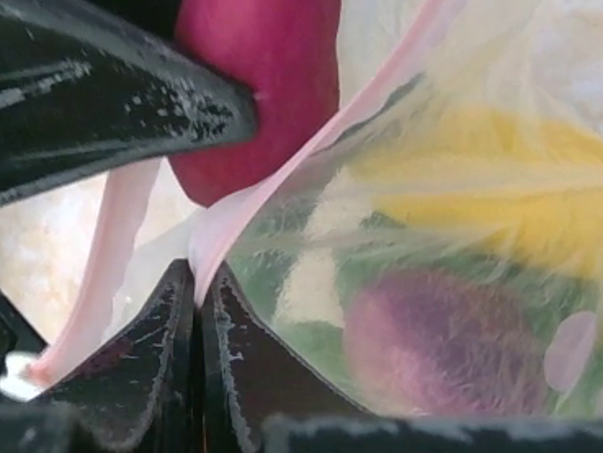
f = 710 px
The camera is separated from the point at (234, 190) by 16.4 centimeters.
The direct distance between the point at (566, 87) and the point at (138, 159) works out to 32.5 centimeters.
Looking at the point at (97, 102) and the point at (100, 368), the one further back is the point at (97, 102).
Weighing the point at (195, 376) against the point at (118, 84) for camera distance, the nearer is the point at (195, 376).
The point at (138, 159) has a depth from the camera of 15.5 centimeters.
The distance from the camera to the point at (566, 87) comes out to 41.4 centimeters.
